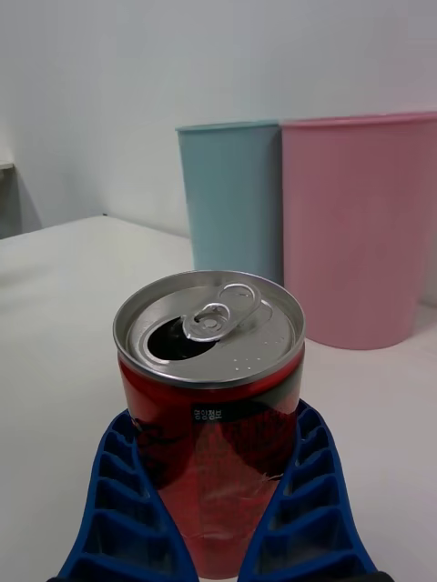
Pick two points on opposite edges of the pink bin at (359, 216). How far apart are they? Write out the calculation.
True size: about 22.0 cm
Edge pixels: (359, 117), (362, 348)
Apparent size = sqrt((362 - 359)^2 + (348 - 117)^2) = 231 px
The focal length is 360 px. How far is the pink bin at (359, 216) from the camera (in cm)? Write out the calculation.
Distance = focal length * true size / apparent size = 360 * 22.0 / 231 = 34.3 cm
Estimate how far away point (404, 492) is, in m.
0.234
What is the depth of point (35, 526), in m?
0.232
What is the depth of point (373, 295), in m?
0.344
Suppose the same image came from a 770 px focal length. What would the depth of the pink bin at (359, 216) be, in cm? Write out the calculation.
Distance = focal length * true size / apparent size = 770 * 22.0 / 231 = 73.3 cm
